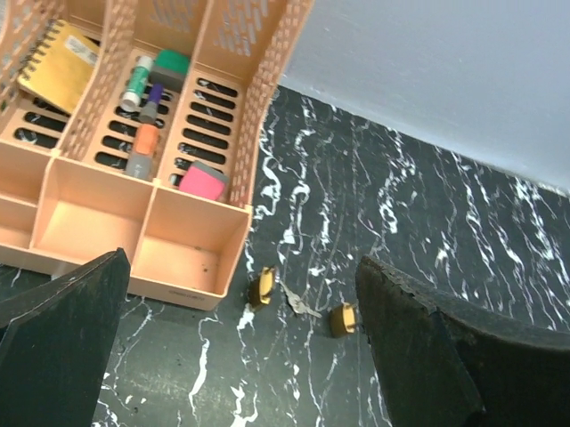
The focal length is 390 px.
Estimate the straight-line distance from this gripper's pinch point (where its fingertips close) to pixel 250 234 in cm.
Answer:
27.6

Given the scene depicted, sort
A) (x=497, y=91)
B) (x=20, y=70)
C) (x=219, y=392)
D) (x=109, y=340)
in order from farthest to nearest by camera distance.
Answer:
(x=497, y=91), (x=20, y=70), (x=219, y=392), (x=109, y=340)

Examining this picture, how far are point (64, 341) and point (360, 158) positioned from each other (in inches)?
20.20

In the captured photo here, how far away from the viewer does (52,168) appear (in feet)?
0.92

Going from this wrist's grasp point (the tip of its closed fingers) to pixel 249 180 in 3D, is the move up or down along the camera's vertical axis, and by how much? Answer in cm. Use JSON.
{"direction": "up", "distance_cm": 4.9}

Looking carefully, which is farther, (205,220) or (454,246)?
(454,246)

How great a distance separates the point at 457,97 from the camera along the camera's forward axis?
0.61 metres

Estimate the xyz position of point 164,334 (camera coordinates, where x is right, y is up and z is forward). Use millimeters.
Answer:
(-108, -108, 332)

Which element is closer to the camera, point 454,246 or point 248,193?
point 248,193

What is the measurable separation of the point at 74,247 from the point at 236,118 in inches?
10.34

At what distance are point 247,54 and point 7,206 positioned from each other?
0.33m

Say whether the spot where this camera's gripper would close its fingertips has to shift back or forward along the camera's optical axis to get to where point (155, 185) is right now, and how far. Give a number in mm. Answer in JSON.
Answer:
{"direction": "forward", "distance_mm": 151}

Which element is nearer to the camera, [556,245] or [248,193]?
[248,193]

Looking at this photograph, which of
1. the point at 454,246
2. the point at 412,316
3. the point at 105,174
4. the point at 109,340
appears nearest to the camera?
the point at 412,316

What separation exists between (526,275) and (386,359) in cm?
56.8

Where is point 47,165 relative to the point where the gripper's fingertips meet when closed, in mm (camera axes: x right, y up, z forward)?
(-160, 55, 123)

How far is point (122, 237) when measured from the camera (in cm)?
33.5

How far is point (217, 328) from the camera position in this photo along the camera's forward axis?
0.36 meters

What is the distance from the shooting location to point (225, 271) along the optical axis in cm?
34.5

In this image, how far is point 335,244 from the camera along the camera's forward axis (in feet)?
1.53

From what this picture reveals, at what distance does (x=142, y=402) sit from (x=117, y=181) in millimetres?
181

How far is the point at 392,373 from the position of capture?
0.381ft

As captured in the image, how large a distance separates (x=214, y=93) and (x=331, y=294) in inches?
11.55

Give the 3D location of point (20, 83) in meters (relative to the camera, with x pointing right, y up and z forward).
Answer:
(-0.255, 0.126, 0.344)

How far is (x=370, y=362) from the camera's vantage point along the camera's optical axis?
40.8cm

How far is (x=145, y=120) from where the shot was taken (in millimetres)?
425

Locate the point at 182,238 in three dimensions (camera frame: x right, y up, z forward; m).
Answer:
(-0.101, -0.025, 0.371)
